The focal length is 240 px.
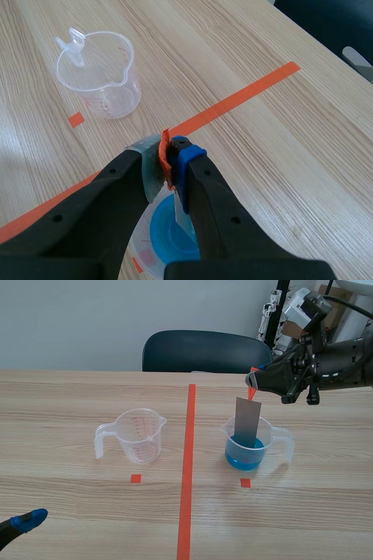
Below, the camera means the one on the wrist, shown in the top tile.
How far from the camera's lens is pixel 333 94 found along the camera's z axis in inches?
13.21

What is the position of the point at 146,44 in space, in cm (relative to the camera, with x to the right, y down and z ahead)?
(-6.8, -16.1, 40.1)

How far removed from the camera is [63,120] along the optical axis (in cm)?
35.1

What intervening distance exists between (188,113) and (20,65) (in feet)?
0.995

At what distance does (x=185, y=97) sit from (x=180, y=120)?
0.125ft

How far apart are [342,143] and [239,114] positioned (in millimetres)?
139

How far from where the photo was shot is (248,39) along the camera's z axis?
0.389m

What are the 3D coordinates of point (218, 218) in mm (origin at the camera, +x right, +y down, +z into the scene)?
(9, 22, 67)

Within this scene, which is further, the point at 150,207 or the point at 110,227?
the point at 150,207

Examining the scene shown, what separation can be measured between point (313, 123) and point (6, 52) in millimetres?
514

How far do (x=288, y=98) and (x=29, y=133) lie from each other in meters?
0.378

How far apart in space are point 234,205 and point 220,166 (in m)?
0.235

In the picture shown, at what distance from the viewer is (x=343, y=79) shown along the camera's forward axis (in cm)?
34.5

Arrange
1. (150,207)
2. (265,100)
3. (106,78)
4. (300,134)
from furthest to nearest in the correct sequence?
(106,78) > (265,100) > (300,134) > (150,207)

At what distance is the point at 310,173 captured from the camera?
29.2 centimetres

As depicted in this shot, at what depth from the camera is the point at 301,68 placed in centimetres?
35.7

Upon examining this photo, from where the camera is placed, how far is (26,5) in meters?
0.465

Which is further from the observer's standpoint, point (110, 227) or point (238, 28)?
point (238, 28)

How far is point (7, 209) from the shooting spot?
30.1cm

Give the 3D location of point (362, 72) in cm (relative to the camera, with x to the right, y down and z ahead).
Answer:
(33.0, -12.5, 43.4)

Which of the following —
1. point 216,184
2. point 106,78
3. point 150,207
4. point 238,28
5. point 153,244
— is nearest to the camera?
point 216,184

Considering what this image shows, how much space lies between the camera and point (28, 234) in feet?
0.199

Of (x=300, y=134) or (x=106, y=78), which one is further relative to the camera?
(x=106, y=78)
